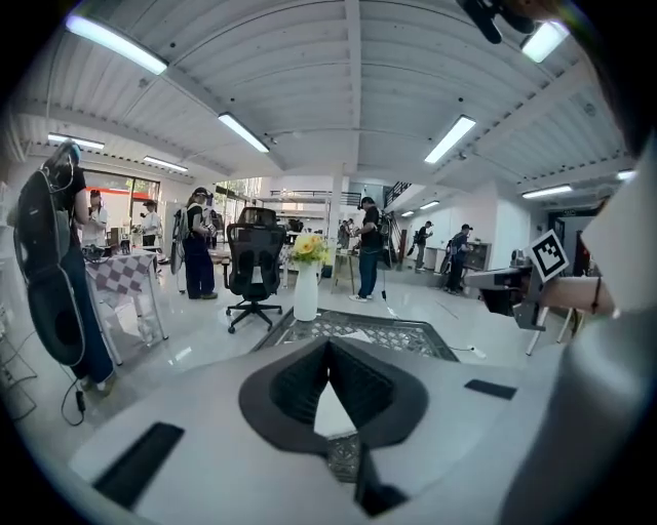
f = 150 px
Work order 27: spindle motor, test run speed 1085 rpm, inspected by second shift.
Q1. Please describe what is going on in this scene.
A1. This is a wide fisheye view of a bright, white indoor workspace with ceiling strip lights and a shiny floor. Several people are standing around the room, some wearing caps and some with gear on their backs. Dark gripper jaws are in the foreground, with flowers in a white vase and a black wheeled seat beyond them.

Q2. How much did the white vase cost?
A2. The photo can't show what the vase cost.

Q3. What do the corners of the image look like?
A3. Dark, nearly black.

Q4. I want to know how far pixel (x=244, y=336) is from the camera. In metres, please.
A4. 1.3

Q5. the depth at the office chair @ (x=254, y=263), in metres?
A5. 1.3

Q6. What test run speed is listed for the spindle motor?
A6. 1085 rpm

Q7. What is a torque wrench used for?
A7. It is used to tighten a bolt or nut to a specific torque.

